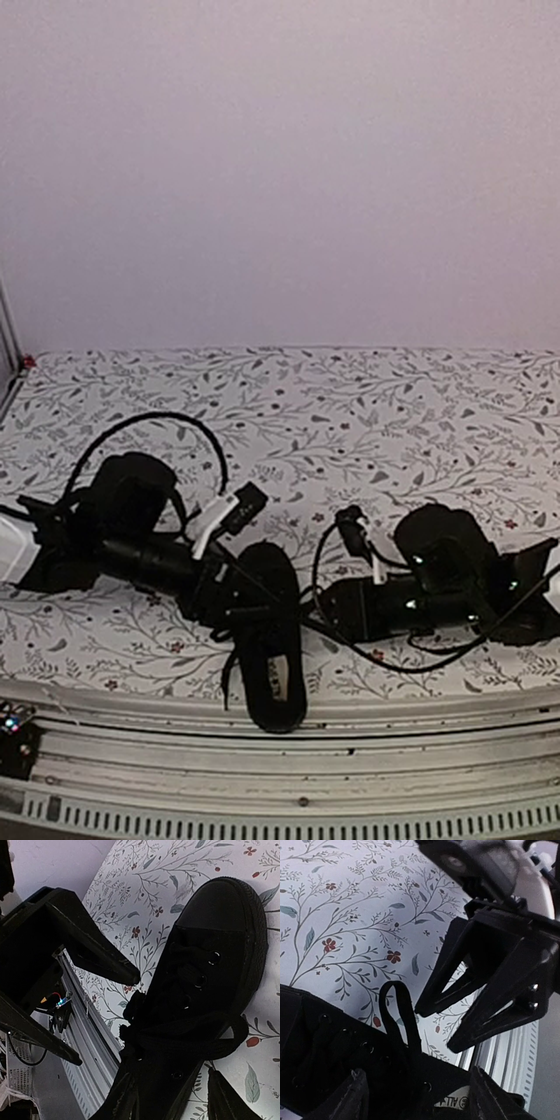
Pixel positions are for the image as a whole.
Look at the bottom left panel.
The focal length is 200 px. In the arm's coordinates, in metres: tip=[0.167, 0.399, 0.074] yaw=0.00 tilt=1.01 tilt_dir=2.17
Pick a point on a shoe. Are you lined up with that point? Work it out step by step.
Shoe: pixel (210, 968)
Where the gripper would land, going straight down: (229, 1066)
Offset right in the picture ≈ 0.013 m (measured parallel to the ground, though from here the point appears left of the landing spot)
Offset up in the picture ≈ 0.064 m
Picture right, in the arm's axes = (cos(yaw), sin(yaw)) = (cos(0.00), sin(0.00)) = (1.000, 0.000)
Picture up, in the arm's axes = (-sin(yaw), cos(yaw)) = (0.000, 1.000)
Move = offset right × picture right + offset up × picture up = 0.013 × (1.000, 0.000) + 0.064 × (0.000, 1.000) = (0.013, 0.064) m
Target = tip + move = (0.167, 0.399) + (0.013, 0.064) = (0.180, 0.463) m
Length of the move = √(0.013² + 0.064²) = 0.065 m
Lined up (within 0.02 m)? 0.065 ≥ 0.02, so no
